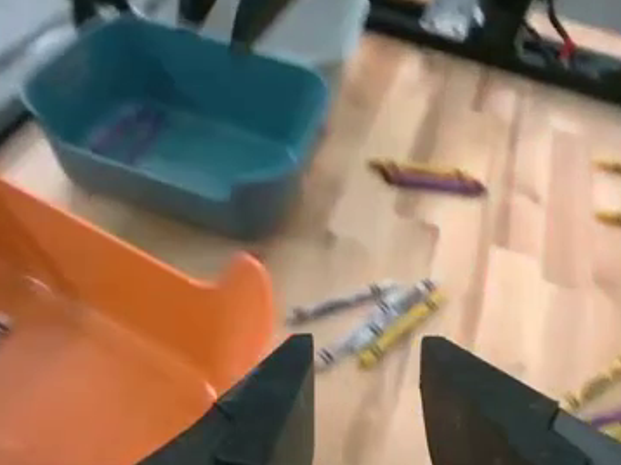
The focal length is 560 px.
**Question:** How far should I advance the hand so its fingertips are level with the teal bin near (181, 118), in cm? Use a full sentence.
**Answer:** Along where the gripper points, the separation between its tips and the teal bin near (181, 118) is 42.3 centimetres.

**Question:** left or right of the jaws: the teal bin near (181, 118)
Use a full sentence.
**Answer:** The side of the gripper that the teal bin near (181, 118) is on is the left.

